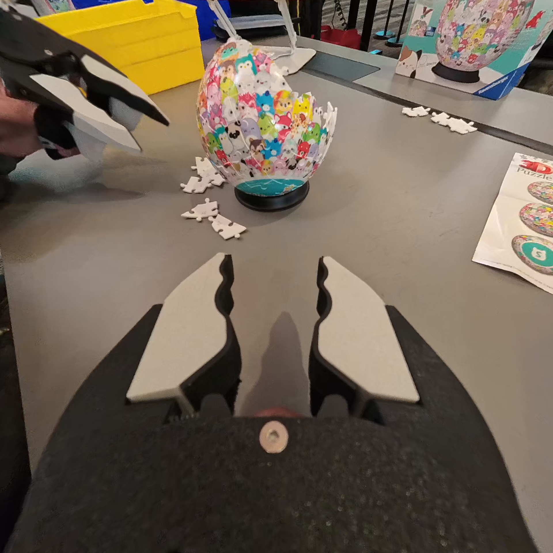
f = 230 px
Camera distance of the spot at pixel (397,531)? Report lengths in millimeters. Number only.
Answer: 38
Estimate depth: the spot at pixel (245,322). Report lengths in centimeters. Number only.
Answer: 19.1
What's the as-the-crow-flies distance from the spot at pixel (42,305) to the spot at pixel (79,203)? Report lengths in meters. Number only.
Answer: 0.147
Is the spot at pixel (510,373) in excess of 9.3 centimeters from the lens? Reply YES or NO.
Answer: YES
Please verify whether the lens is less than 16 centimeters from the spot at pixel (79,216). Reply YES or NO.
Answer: NO
